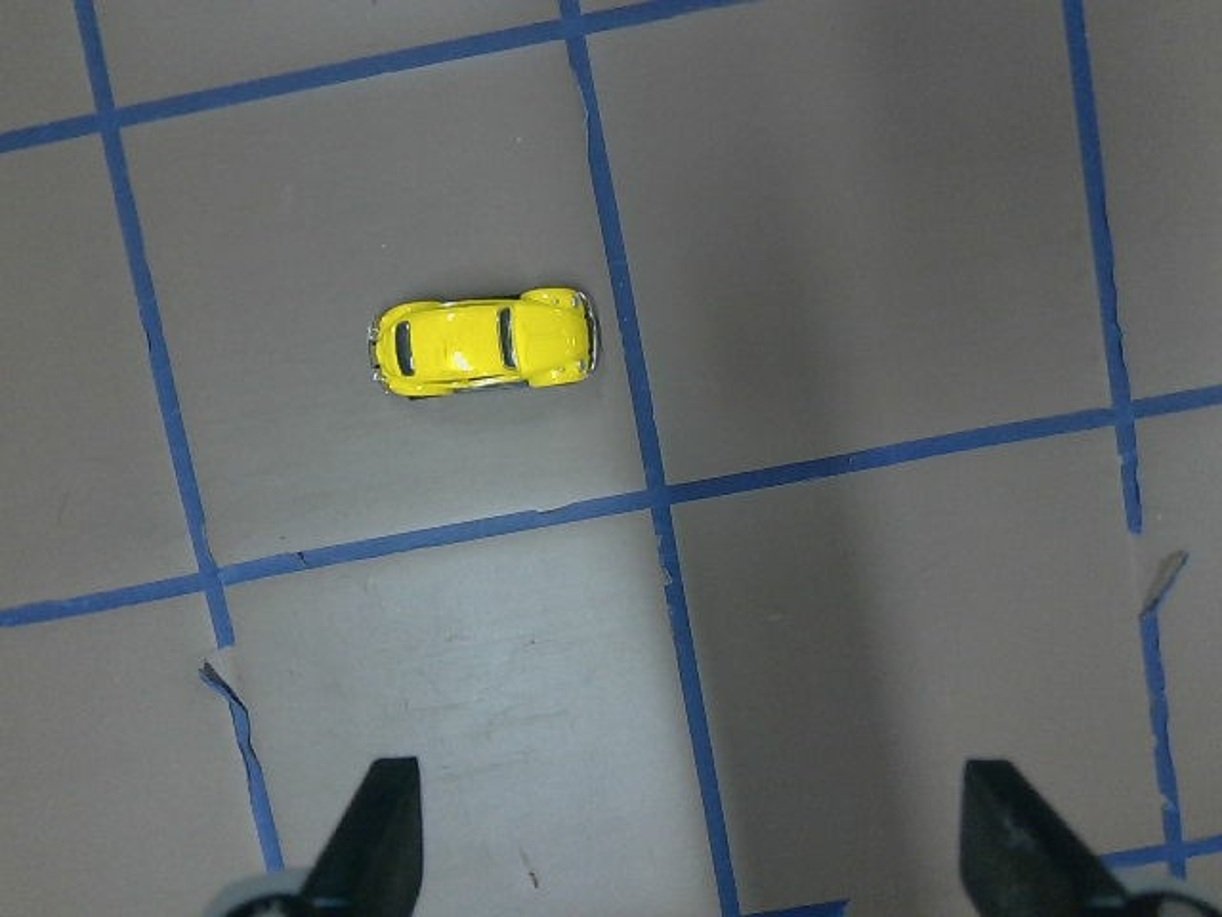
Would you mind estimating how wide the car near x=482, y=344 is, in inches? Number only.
1.6
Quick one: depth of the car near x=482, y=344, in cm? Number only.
42.1
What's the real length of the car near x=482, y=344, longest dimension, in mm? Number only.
113
